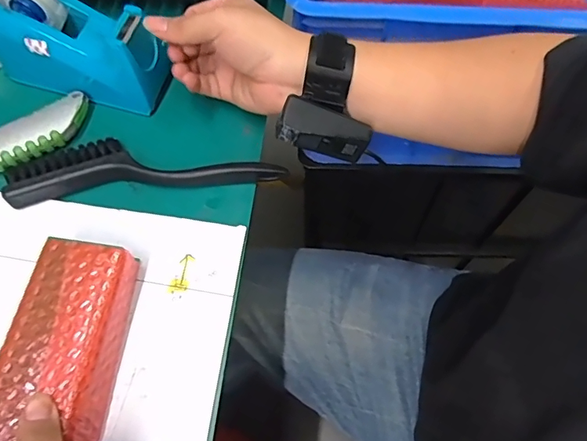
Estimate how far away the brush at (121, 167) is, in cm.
37.8
